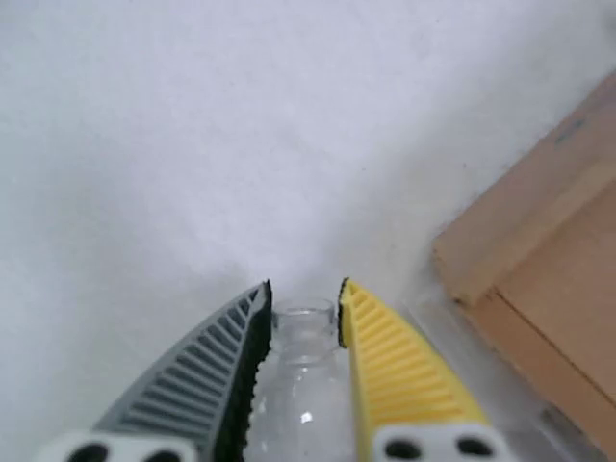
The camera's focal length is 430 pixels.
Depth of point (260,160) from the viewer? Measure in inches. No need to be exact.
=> Roughly 6 in.
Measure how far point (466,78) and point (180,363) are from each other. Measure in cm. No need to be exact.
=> Looks like 11 cm.
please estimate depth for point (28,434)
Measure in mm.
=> Roughly 190 mm from the viewpoint.
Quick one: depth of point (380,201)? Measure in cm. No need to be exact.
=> It's about 14 cm away.
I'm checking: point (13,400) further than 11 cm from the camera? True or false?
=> true
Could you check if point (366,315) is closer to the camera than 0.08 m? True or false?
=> false
